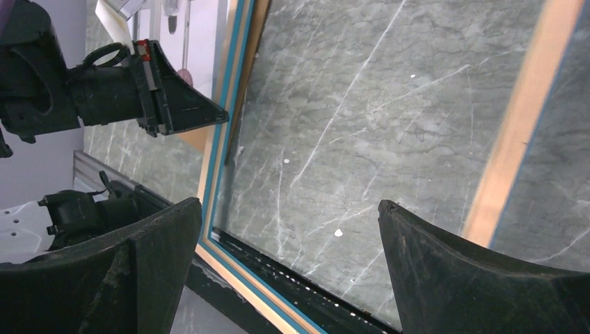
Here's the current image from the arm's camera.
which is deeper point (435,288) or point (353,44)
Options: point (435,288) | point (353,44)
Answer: point (353,44)
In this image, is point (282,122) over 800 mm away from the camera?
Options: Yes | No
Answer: No
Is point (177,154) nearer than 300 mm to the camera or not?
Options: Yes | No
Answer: No
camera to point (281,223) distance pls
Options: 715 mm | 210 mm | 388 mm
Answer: 388 mm
